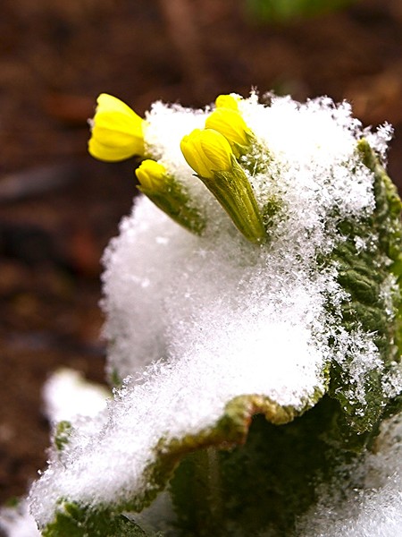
1. Could you estimate how far the green calyx at pixel 238,200 is from the camera (cm)? No need to be exact. Number only.
20
2. Compute the depth of the cowslip flower at pixel 224,179 in camera coordinates. Use cm. No need to be exact. Number only.
20
3. How wide is the yellow blossom tip at pixel 115,131 from the gripper's point of view (cm)? No need to be exact. Number only.
1
4. Estimate the physical length of the flower cluster from the picture. Use cm. No need to be exact. Number only.
3
5. Can you estimate how long the cowslip flower at pixel 224,179 is (cm)? No need to be exact. Number only.
2
6. Tell me the distance from the viewpoint to the yellow blossom tip at pixel 115,131. Use cm. No need to be exact. Number only.
22
7. Find the distance between the cowslip flower at pixel 224,179 and the yellow blossom tip at pixel 115,131. Use cm. No need to be exact. Number only.
3
